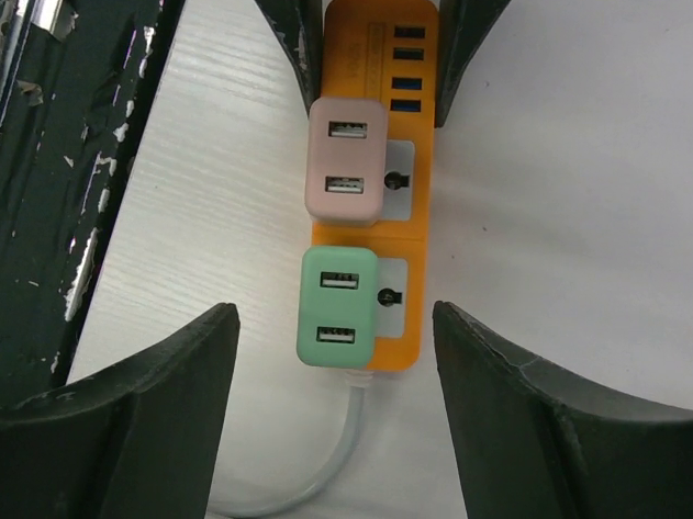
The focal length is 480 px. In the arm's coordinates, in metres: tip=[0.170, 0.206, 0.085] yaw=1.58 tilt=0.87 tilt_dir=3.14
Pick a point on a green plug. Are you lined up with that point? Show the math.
Green plug: pixel (335, 343)
Going straight down, the gripper lands at: (332, 307)
Gap right in the picture ≈ 0.001 m
Gap up in the picture ≈ -0.012 m
Picture right, in the arm's axes = (cos(yaw), sin(yaw)) = (cos(1.58), sin(1.58)) = (-0.009, 1.000)
Picture up, in the arm's axes = (-sin(yaw), cos(yaw)) = (-1.000, -0.009)
Move = gap right × picture right + gap up × picture up = 0.001 × (-0.009, 1.000) + (-0.012) × (-1.000, -0.009) = (0.012, 0.001) m
Target = tip + move = (0.170, 0.206) + (0.012, 0.001) = (0.182, 0.207) m
Length of the move = √(0.012² + 0.001²) = 0.012 m
Lined up (within 0.02 m)? 0.012 < 0.02, so yes
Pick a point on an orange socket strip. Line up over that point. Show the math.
Orange socket strip: pixel (380, 27)
Going straight down, the gripper lands at: (332, 307)
Gap right in the picture ≈ 0.020 m
Gap up in the picture ≈ 0.113 m
Picture right, in the arm's axes = (cos(yaw), sin(yaw)) = (cos(1.58), sin(1.58)) = (-0.009, 1.000)
Picture up, in the arm's axes = (-sin(yaw), cos(yaw)) = (-1.000, -0.009)
Move = gap right × picture right + gap up × picture up = 0.020 × (-0.009, 1.000) + 0.113 × (-1.000, -0.009) = (-0.113, 0.019) m
Target = tip + move = (0.170, 0.206) + (-0.113, 0.019) = (0.057, 0.225) m
Length of the move = √((-0.113)² + 0.019²) = 0.115 m
Already lined up (within 0.02 m)? 0.115 ≥ 0.02, so no
